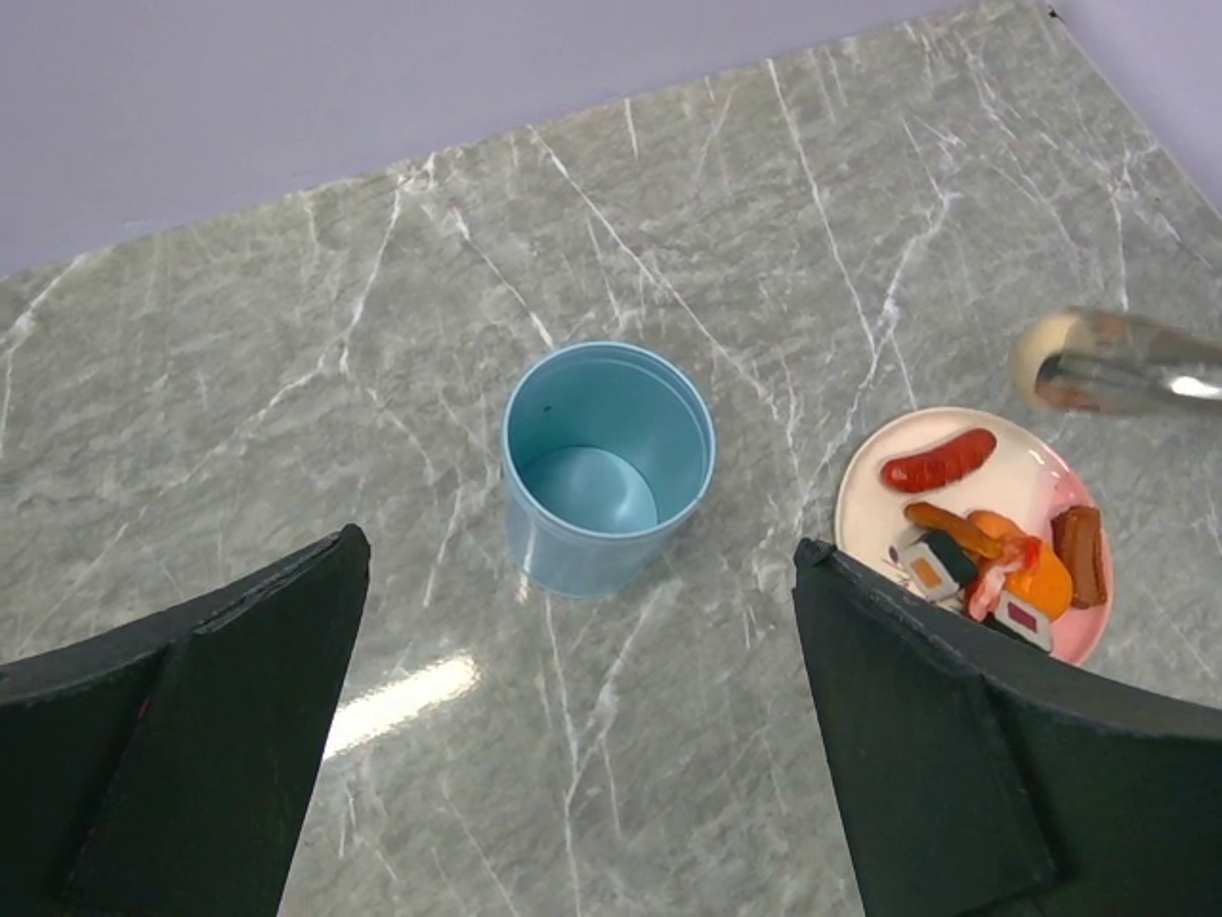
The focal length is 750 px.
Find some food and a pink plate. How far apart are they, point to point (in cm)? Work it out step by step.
Food: pixel (919, 472), depth ≈ 52.6 cm
Pink plate: pixel (1024, 482), depth ≈ 55.8 cm
Gap across the image ≈ 9.4 cm
Depth gap = 55.8 - 52.6 = 3.2 cm
Total distance = √(gap across the image² + depth gap²) = √(9.4² + 3.2²) = 9.9 cm
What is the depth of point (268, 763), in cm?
10.8
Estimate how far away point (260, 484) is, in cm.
49.4
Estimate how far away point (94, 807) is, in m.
0.07
